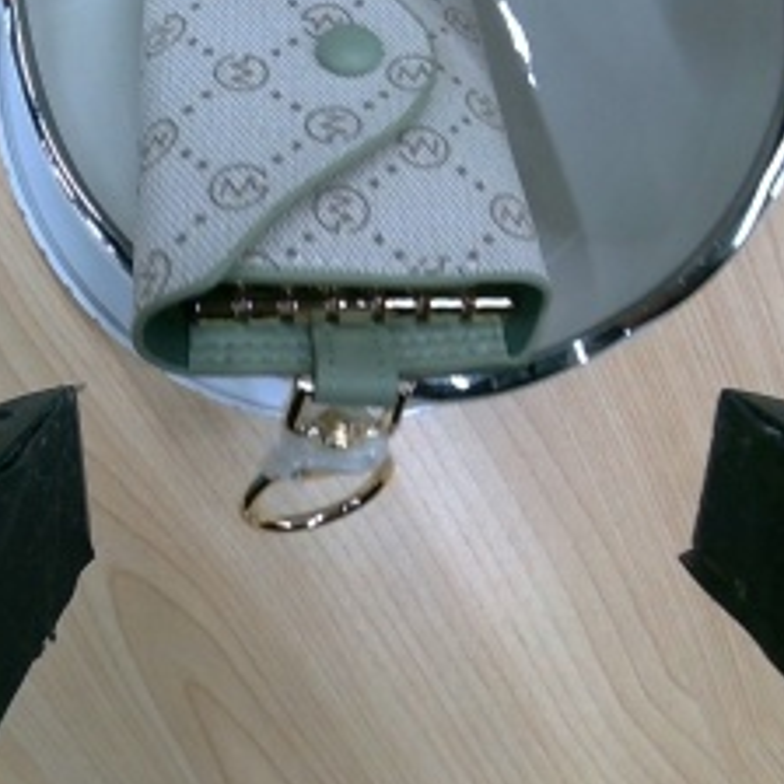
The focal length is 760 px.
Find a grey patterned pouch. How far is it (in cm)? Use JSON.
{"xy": [337, 250], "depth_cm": 10.9}
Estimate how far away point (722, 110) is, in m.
0.119
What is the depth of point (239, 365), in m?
0.120
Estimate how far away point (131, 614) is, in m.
0.207
